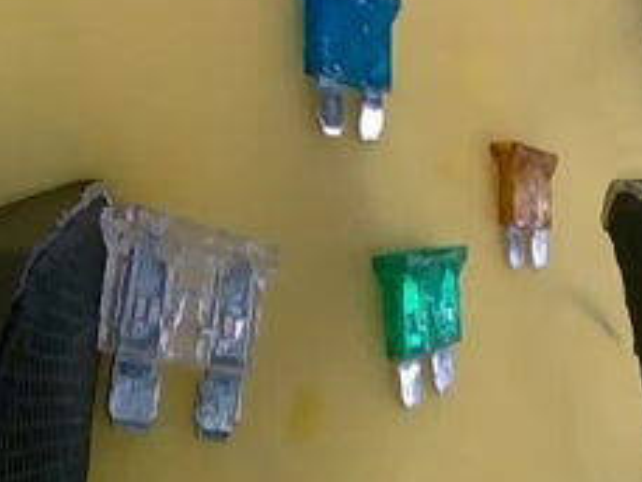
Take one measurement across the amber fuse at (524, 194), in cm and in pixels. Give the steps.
Actual size: about 2.0 cm
Endpoints: (524, 144), (524, 267)
Size in the image = 267 - 144 = 123 px
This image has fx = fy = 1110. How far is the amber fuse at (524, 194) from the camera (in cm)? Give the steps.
Depth = focal length * actual size / size in the image = 1110 * 2.0 / 123 = 18.0 cm
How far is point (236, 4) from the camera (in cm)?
12.2
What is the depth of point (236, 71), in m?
0.12
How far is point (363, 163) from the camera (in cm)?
13.9
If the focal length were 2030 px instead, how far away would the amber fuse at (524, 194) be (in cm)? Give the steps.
Depth = focal length * actual size / size in the image = 2030 * 2.0 / 123 = 33.0 cm
